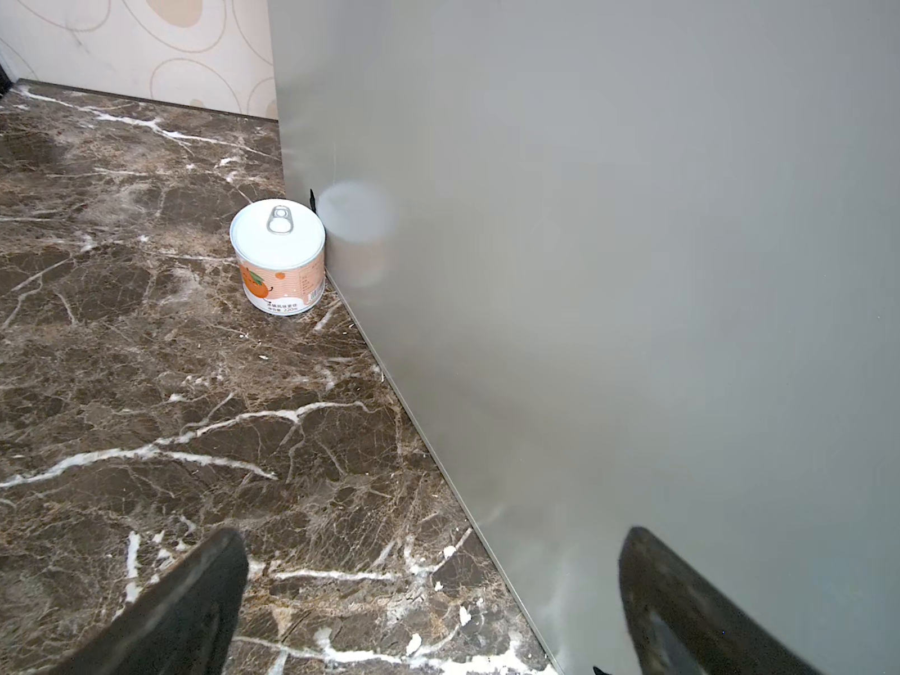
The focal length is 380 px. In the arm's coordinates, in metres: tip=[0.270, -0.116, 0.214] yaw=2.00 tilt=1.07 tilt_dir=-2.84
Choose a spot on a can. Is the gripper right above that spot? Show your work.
Can: pixel (275, 230)
Where the gripper would land: (357, 592)
Gap right in the image ≈ -0.098 m
Gap up in the image ≈ 0.243 m
Image right, in the arm's axes = (cos(yaw), sin(yaw)) = (cos(2.00), sin(2.00)) = (-0.416, 0.909)
Image up, in the arm's axes = (-sin(yaw), cos(yaw)) = (-0.909, -0.416)
Move = gap right * image right + gap up * image up = -0.098 * (-0.416, 0.909) + 0.243 * (-0.909, -0.416) = (-0.180, -0.190) m
Goal = tip + move = (0.270, -0.116) + (-0.180, -0.190) = (0.090, -0.306) m
Length of the move = sqrt((-0.180)^2 + (-0.190)^2) = 0.262 m
Lined up (within 0.02 m)? 0.262 >= 0.02, so no
